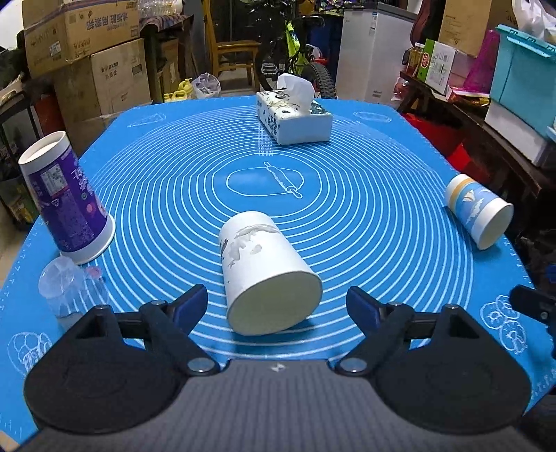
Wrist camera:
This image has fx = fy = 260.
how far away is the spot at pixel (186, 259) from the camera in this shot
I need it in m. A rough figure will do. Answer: 0.23 m.
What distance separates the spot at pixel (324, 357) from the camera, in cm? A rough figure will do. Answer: 17 cm.
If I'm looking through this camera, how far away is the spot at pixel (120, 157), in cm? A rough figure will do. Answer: 35 cm.
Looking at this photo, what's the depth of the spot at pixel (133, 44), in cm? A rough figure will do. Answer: 75 cm.
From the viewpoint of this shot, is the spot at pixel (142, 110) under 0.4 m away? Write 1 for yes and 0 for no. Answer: 0
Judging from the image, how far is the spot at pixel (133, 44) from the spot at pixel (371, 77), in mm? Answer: 1203 mm.
